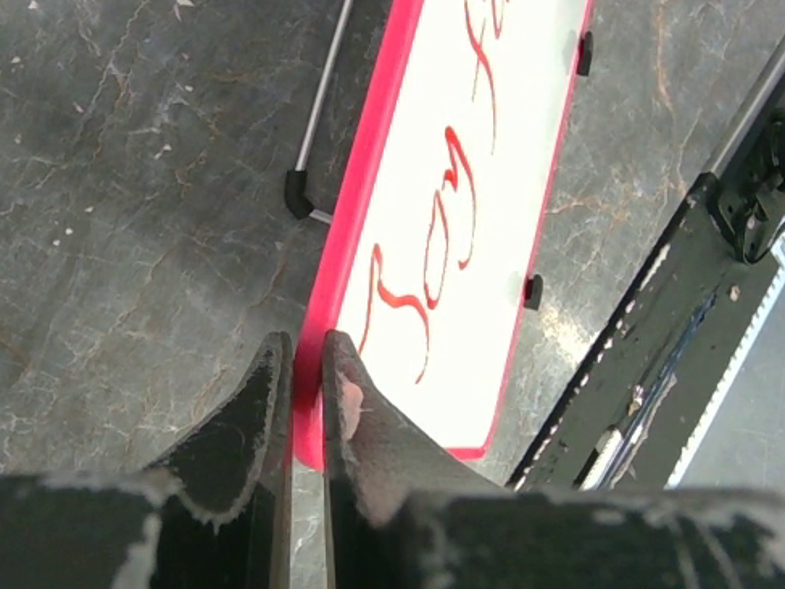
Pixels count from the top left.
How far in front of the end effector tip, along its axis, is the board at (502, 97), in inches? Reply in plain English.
The gripper's remaining advance to be level with the board at (502, 97) is 5.1 in.

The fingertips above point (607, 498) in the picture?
Yes.

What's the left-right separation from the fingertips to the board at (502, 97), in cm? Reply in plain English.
Taken left-right from the claw, the board at (502, 97) is located 7.1 cm right.

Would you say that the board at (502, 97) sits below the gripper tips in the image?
No.

